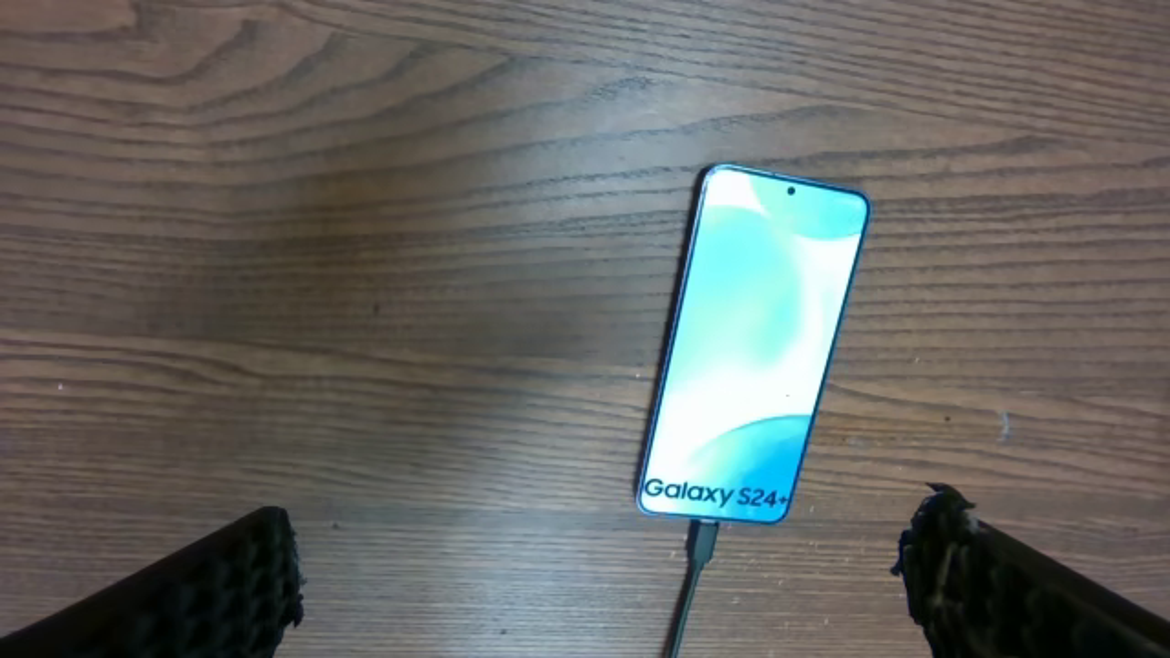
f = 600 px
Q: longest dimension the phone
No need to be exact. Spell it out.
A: One hundred fifty-six millimetres
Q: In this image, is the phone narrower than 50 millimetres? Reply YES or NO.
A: NO
